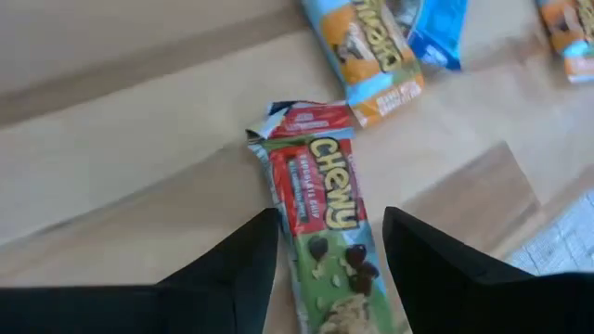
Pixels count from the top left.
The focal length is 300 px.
depth gap the surface at 223,39 vs the surface at 319,220: 28 mm
3D distance between the red-and-green granola bar at 320,223 and the surface at 319,220: 1 mm
the red-and-green granola bar at 320,223 vs the surface at 366,133 nearer camera: the red-and-green granola bar at 320,223
closer to camera (the surface at 335,211 vs the surface at 414,274): the surface at 414,274
range to the surface at 178,98: 117 mm
